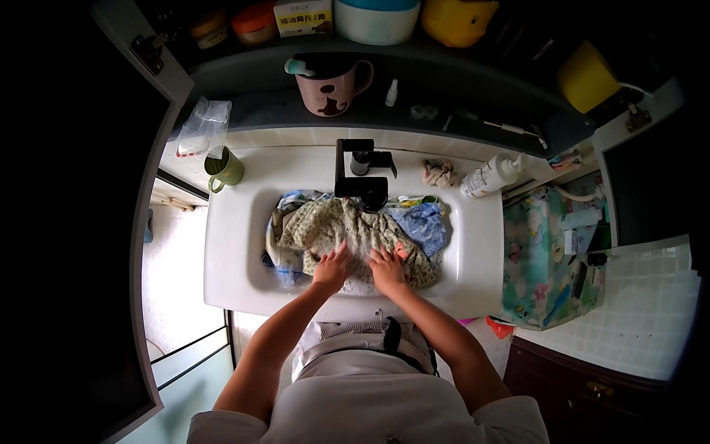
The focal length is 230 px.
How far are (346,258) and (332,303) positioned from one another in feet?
0.42

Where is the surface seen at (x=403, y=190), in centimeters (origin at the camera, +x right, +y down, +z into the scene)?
(11.6, -8.0, 61.5)

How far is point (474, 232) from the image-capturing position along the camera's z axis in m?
0.60

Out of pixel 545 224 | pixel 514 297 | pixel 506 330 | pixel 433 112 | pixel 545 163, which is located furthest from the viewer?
pixel 506 330

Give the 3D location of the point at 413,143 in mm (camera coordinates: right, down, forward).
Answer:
(138, -201, 562)

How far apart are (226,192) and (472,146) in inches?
27.25

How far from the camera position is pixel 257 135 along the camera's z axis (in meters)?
0.55

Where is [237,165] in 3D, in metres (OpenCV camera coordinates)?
(-0.331, -0.146, 0.530)

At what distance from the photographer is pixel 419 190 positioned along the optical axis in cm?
60.9

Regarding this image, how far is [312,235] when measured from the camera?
0.61 meters

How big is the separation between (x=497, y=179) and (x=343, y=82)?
15.25 inches

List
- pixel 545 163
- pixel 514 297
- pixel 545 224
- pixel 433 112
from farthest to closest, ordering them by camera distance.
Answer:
pixel 514 297 → pixel 545 224 → pixel 545 163 → pixel 433 112

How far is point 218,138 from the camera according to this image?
0.53 metres

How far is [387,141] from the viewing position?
0.56m

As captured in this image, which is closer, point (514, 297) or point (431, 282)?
point (431, 282)

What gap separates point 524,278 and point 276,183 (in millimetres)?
976

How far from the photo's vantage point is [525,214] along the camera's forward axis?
2.505ft

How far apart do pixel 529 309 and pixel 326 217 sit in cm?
83.7

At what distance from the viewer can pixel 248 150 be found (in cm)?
56.7

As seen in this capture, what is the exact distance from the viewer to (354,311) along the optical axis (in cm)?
54.7

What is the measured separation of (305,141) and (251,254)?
13.54 inches

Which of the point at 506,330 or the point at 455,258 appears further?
the point at 506,330

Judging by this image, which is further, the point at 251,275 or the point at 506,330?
the point at 506,330
